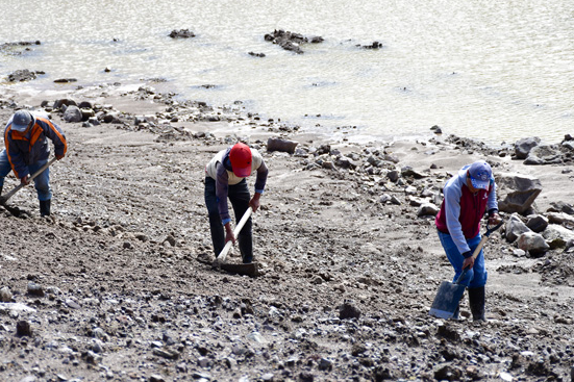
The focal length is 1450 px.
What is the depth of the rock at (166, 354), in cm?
920.3
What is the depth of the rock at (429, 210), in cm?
1840.6
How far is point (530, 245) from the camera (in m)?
15.937
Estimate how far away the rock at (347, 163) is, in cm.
2210.2
